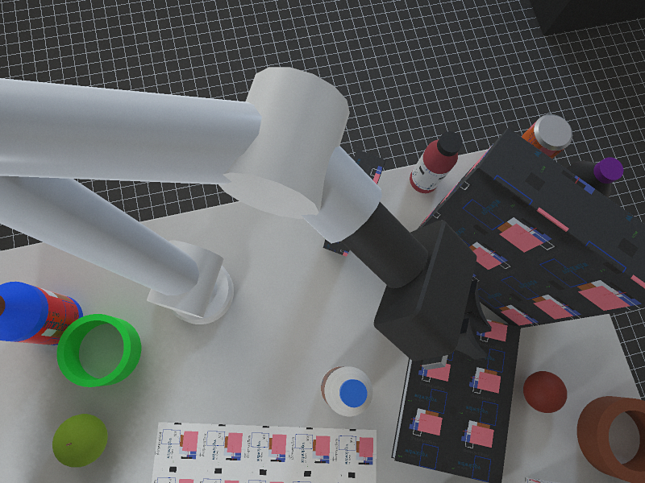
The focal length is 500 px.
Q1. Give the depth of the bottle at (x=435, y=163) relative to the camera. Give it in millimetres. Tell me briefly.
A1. Close to 678 mm.

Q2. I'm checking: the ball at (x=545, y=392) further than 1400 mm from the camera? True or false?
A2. False

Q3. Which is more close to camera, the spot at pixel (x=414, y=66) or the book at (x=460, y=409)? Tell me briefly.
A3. the book at (x=460, y=409)

